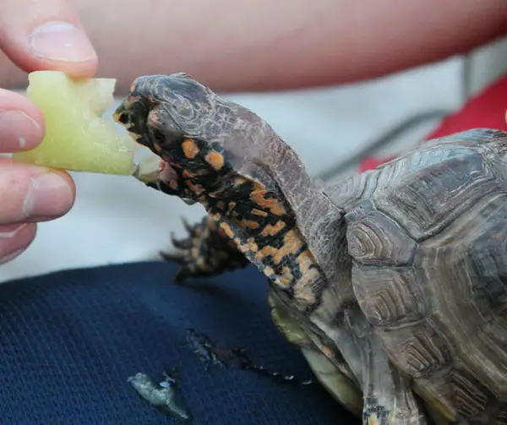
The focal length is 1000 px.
[request] Give me the range from the camera to the piece of cucumber @ (x=78, y=126).
[reply] It's 20.3 cm away.
[request] Find how much deeper the spot at pixel (x=128, y=38) is than the spot at pixel (x=152, y=142) in this image.
[reply] By about 7.9 cm.
[request] Quick one: depth of the spot at pixel (x=193, y=339)?
[reply] It's roughly 23.5 cm from the lens.
[request] Camera distance of the spot at pixel (x=163, y=165)?
[reply] About 21.5 cm.
[request] How far is the spot at pixel (x=128, y=38) located from the piece of cucumber @ (x=78, y=126)?
[reply] 9.0 cm or so.
